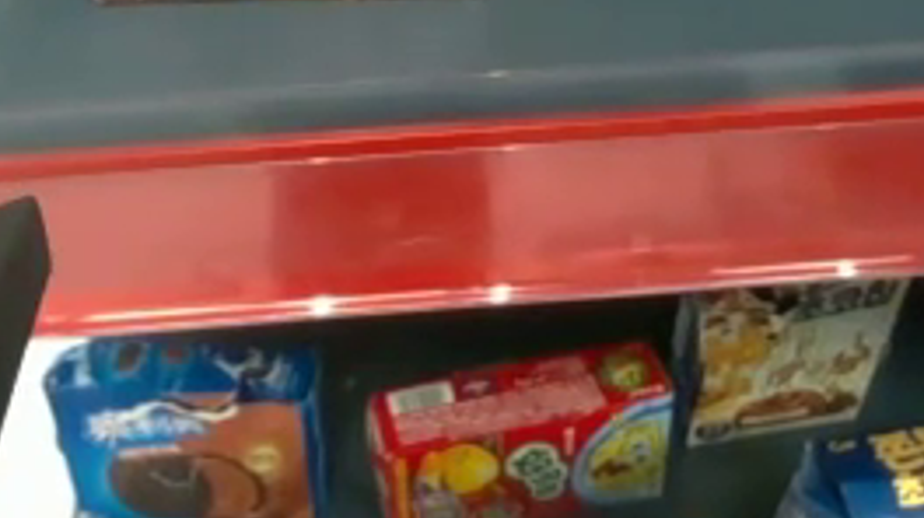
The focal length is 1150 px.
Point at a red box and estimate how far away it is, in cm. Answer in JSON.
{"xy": [512, 442], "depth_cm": 54.9}
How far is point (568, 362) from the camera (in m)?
0.559
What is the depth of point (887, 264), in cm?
25.2
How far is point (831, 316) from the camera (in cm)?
55.2
